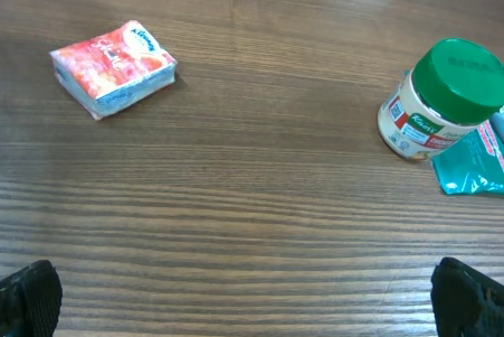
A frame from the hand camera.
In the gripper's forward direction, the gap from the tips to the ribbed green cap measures 0.183 meters.
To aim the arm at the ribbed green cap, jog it 0.152 meters right and 0.007 meters up.
